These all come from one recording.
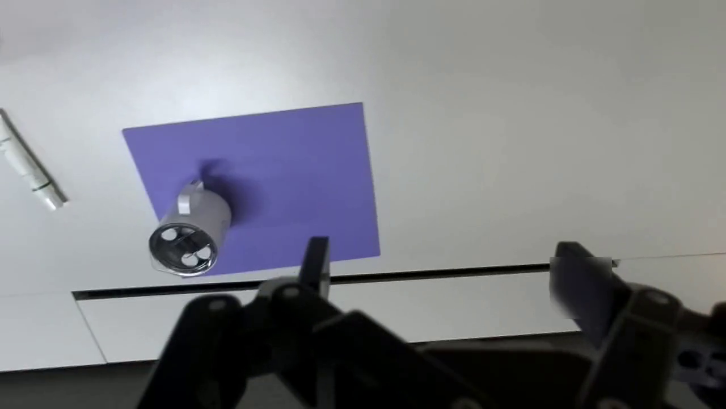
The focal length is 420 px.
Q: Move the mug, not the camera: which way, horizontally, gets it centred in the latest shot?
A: right
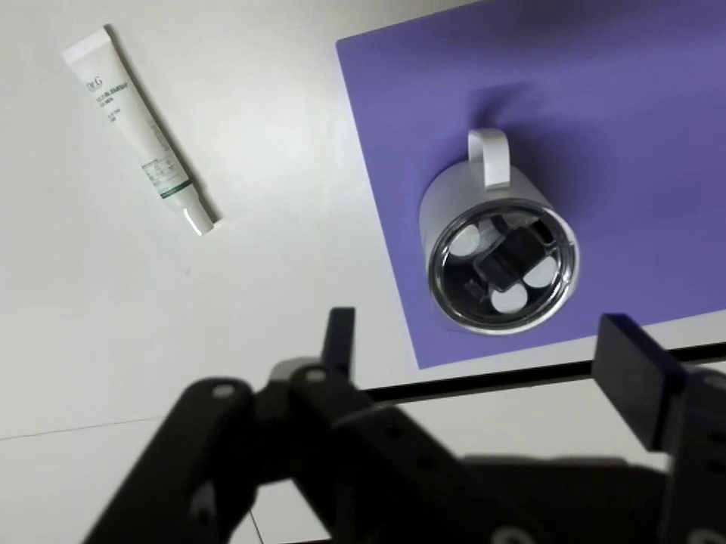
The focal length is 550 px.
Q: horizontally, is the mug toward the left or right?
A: right
